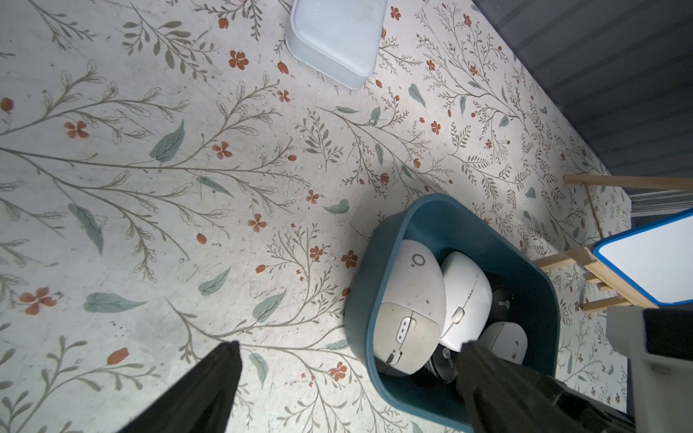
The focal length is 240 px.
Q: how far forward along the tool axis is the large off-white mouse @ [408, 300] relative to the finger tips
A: 7.7 cm forward.
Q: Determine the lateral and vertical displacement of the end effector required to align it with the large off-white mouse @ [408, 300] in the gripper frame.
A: It's 4.8 cm to the right and 5.0 cm down in the gripper's frame.
